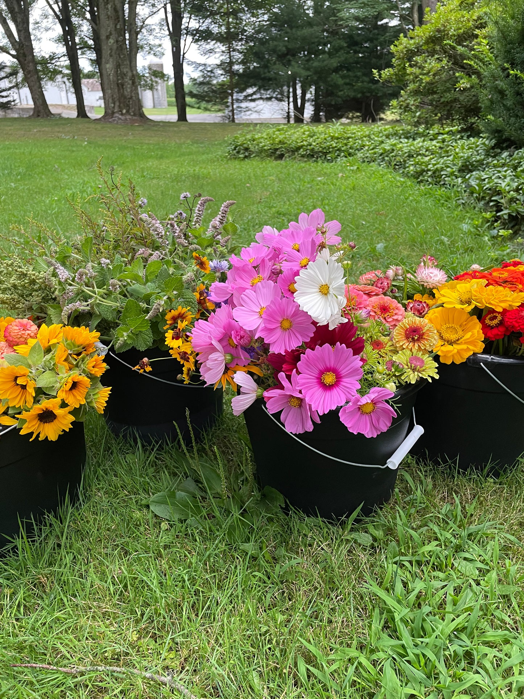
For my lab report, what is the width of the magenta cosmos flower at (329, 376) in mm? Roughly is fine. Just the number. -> 90
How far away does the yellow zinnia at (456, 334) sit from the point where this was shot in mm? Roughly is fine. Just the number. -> 964
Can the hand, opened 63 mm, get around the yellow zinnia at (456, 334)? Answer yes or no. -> no
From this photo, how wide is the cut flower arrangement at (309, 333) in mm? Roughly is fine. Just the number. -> 318
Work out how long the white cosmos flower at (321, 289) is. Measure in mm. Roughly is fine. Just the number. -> 90
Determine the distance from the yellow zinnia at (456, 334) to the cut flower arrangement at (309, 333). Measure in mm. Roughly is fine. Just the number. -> 266
